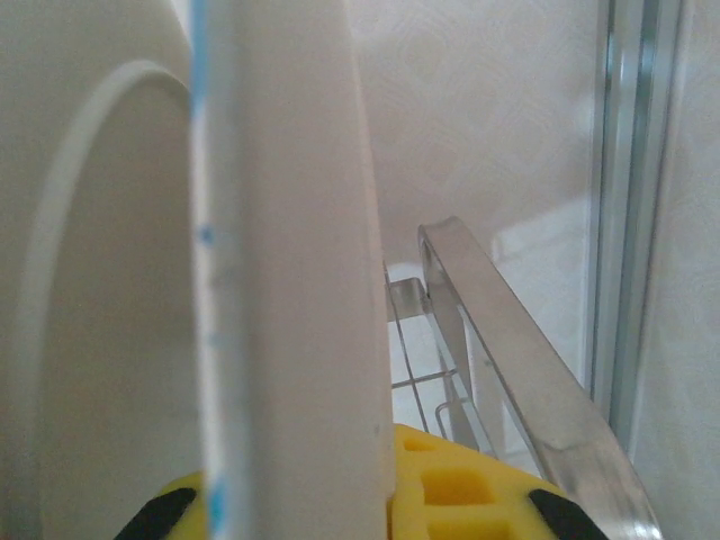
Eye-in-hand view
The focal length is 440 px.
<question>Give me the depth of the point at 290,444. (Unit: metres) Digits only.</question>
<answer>0.048</answer>
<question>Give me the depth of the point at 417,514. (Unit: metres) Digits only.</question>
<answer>0.058</answer>
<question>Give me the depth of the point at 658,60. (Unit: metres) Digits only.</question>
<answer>0.256</answer>
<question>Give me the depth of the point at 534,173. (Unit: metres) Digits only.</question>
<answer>0.320</answer>
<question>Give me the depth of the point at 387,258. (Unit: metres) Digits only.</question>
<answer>0.347</answer>
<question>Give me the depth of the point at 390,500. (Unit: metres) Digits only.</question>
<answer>0.060</answer>
